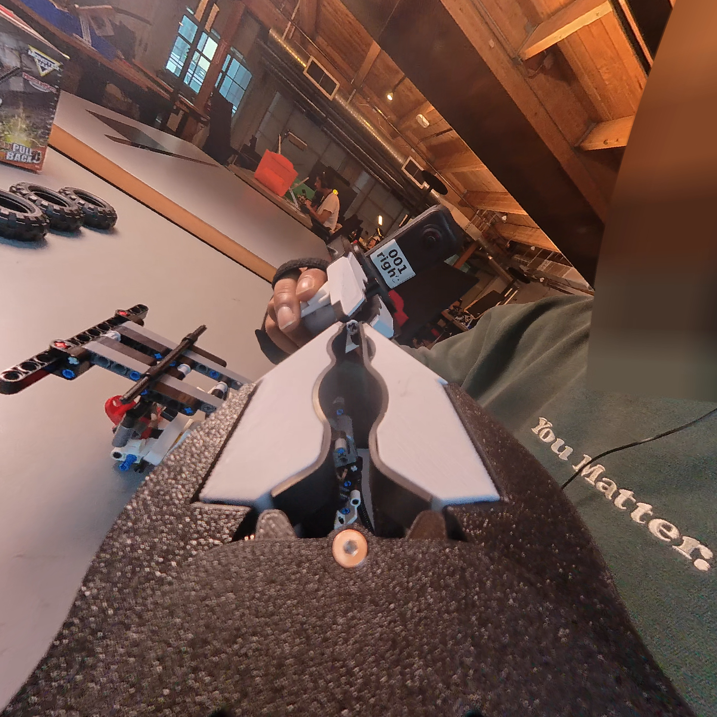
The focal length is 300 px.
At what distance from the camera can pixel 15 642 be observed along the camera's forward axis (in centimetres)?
11.5

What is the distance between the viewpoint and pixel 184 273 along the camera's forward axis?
1.404ft

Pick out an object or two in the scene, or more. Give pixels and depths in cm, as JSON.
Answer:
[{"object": "half-built lego chassis", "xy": [128, 372], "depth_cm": 15.9}, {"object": "grey table", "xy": [116, 271], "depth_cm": 33.4}]

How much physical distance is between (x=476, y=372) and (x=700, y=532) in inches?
9.01

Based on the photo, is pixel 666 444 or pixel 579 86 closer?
pixel 666 444

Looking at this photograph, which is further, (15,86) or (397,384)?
(15,86)

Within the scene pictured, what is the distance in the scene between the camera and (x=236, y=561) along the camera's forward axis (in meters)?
0.050

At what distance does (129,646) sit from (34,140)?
573 millimetres

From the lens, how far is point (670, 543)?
17.6 cm

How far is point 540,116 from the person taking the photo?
131.39 inches

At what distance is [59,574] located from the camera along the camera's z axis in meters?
0.135

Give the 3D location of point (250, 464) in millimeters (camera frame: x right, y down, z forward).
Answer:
(-26, 25, 71)

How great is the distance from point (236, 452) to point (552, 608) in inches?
2.65

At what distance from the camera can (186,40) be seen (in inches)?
145.33

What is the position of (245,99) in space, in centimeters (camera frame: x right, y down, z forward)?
(-184.9, -423.1, 490.7)

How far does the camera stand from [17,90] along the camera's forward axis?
1.078 ft

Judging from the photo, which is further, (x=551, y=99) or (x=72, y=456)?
(x=551, y=99)

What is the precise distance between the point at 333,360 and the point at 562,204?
16.628 feet
